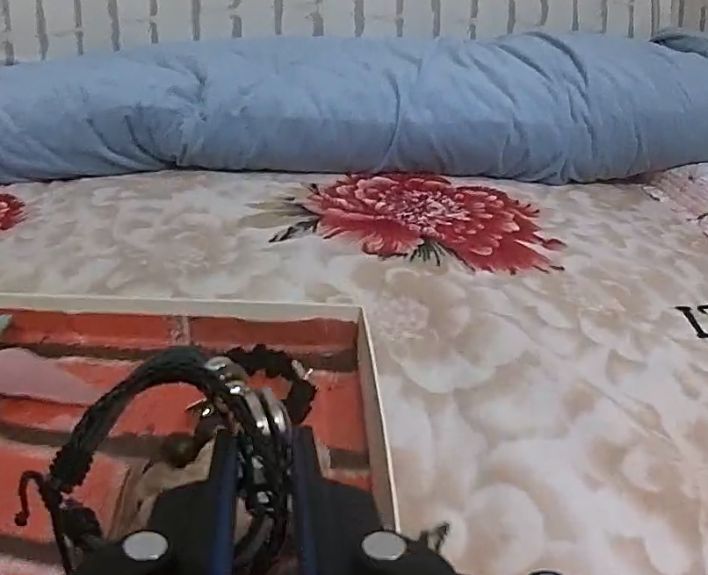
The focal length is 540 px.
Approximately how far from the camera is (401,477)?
0.887ft

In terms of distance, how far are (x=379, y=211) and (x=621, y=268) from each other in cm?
26.2

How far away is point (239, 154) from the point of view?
2.113ft

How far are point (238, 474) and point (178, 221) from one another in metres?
0.461

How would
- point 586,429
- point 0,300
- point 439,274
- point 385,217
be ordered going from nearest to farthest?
1. point 586,429
2. point 0,300
3. point 439,274
4. point 385,217

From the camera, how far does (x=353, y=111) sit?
650mm

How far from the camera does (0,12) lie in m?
0.840

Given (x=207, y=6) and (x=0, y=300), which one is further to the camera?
(x=207, y=6)

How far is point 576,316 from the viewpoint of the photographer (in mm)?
405

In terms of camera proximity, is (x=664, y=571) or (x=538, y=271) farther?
(x=538, y=271)

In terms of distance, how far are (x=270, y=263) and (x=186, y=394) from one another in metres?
0.166

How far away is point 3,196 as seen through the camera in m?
0.576

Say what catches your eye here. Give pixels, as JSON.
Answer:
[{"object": "limp black cord bracelet", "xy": [172, 420]}, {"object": "tray", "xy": [367, 394]}]

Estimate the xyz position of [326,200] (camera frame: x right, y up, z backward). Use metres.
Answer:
(-0.030, 0.097, -0.599)

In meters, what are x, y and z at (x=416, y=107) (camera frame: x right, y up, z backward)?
(0.084, 0.226, -0.658)

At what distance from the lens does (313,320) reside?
0.349 meters

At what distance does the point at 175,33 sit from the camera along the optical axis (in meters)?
0.946

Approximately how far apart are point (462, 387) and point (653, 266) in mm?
317
